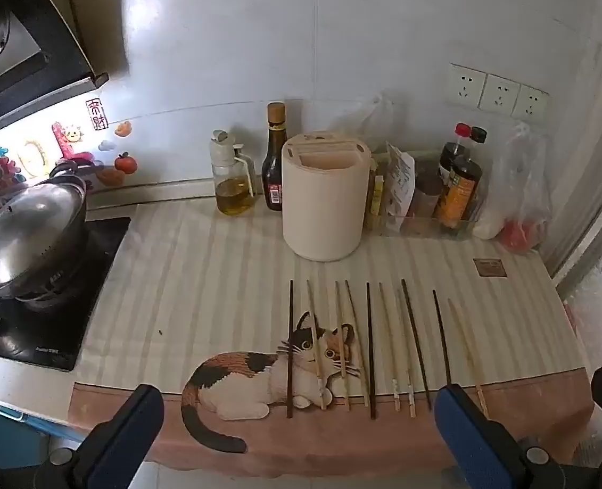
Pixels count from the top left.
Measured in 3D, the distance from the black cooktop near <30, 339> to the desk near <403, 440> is 667 mm.
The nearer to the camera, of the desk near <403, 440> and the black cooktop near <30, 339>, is the desk.
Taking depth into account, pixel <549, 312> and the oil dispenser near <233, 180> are 652 mm apart.
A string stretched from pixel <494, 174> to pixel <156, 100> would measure 614 mm.
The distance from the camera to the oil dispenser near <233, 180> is 595 mm.
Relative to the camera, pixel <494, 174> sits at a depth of 513 mm.
